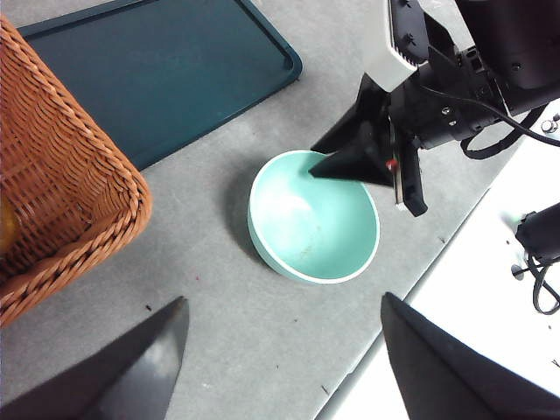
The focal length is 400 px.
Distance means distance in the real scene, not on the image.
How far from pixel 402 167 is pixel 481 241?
23.8 cm

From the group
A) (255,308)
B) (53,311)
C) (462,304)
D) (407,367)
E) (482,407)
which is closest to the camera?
(482,407)

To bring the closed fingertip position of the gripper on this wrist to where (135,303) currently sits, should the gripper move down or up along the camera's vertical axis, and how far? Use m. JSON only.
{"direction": "down", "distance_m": 0.041}

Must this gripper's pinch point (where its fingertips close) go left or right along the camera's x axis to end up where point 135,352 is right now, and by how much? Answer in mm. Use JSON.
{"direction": "left", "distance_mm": 34}

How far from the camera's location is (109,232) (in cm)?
25.7

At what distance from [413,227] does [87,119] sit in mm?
335

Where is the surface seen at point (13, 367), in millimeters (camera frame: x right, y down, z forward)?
(-178, 102, 259)

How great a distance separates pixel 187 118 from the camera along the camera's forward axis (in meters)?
0.380

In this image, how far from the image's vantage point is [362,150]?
31.1cm

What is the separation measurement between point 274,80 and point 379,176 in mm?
190

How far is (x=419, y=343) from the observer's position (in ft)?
0.302

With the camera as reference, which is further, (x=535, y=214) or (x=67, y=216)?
(x=535, y=214)

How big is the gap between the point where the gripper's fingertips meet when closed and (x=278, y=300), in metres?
0.231

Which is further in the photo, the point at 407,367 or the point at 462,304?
the point at 462,304

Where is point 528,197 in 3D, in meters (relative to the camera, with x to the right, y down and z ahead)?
(0.331, -0.018, 0.546)

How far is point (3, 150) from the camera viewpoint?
0.983 feet

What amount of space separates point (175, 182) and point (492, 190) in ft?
1.321

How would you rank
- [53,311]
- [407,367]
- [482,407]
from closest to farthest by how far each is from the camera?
[482,407]
[407,367]
[53,311]

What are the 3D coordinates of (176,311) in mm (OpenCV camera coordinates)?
(-30, 28, 110)

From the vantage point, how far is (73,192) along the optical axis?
0.997 feet

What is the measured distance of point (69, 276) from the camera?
9.43 inches

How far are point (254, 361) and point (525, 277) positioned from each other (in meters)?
0.353

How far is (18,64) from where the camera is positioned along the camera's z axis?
0.922 feet

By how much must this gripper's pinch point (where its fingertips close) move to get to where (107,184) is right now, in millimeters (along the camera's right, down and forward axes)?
(-128, -48, 160)

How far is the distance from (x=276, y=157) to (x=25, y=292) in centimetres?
20.0

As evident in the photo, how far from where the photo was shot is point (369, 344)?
0.367 m

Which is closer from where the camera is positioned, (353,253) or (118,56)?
(353,253)
